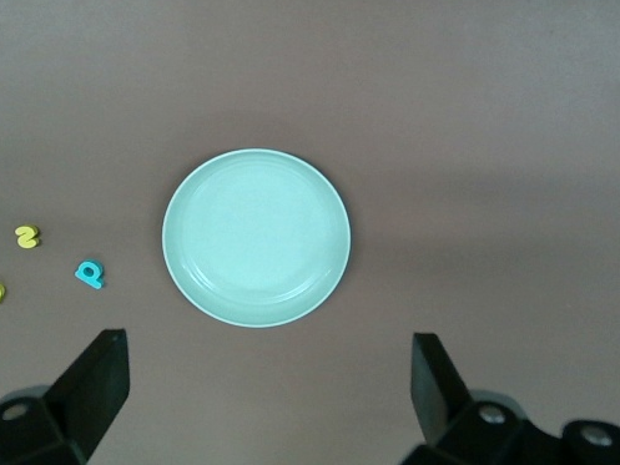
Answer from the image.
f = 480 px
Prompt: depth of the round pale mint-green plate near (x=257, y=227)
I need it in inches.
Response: 20.9 in

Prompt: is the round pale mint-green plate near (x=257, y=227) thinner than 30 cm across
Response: Yes

